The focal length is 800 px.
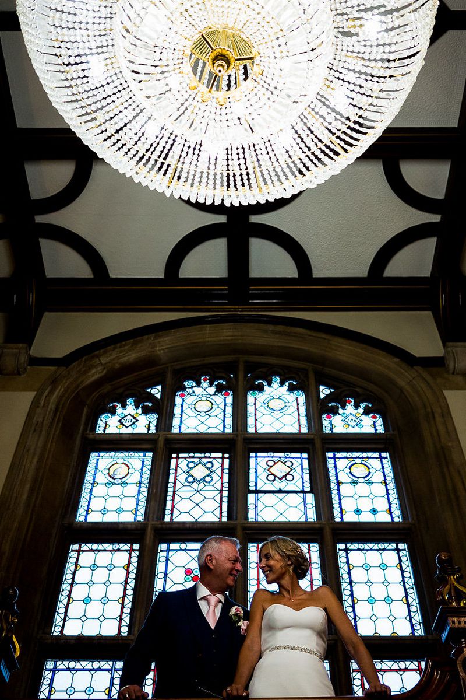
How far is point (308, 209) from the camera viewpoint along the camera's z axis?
282 inches

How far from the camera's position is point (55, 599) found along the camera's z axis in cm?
562

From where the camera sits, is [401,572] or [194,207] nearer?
[401,572]

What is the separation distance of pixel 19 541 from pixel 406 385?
3359 millimetres

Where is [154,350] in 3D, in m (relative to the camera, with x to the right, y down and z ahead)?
(-0.71, 0.00, 7.25)

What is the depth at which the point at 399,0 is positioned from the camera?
3744 millimetres

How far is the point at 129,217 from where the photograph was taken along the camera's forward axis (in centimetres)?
720

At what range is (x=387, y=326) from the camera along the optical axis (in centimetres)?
737

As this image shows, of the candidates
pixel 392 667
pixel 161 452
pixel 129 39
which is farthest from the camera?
pixel 161 452

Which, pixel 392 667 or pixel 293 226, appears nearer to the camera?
pixel 392 667

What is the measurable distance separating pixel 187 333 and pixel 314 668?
4346 mm

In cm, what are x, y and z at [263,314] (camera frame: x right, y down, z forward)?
(28, -33, 745)

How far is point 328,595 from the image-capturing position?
3.59 meters

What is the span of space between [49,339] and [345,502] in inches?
119

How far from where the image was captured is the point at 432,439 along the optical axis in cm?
630

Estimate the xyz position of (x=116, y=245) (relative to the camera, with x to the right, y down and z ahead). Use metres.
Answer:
(-1.06, -0.96, 7.34)

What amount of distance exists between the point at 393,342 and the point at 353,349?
39cm

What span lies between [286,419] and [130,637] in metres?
2.33

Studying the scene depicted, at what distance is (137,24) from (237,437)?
3.67 meters

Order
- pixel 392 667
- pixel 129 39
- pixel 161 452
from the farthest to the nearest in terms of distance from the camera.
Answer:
pixel 161 452, pixel 392 667, pixel 129 39

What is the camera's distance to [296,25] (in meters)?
3.71

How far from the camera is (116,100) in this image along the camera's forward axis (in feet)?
13.0

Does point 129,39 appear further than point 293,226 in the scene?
No
